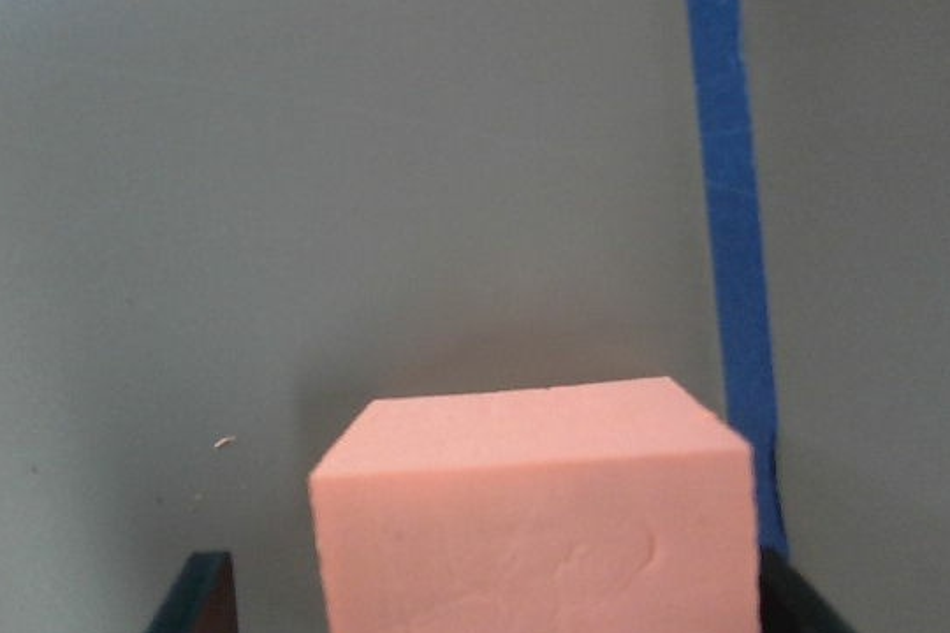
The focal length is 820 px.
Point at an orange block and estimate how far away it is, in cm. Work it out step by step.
Position in the image: (540, 552)
Endpoints: (330, 615), (754, 585)
Size in pixels = sqrt((754 - 330)^2 + (615 - 585)^2) = 425 px
True size: about 6.0 cm
Distance from the camera = focal length * true size / size in pixels = 820 * 6.0 / 425 = 11.6 cm
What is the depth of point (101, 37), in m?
0.169
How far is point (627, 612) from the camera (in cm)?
11.5
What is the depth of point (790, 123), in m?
0.161
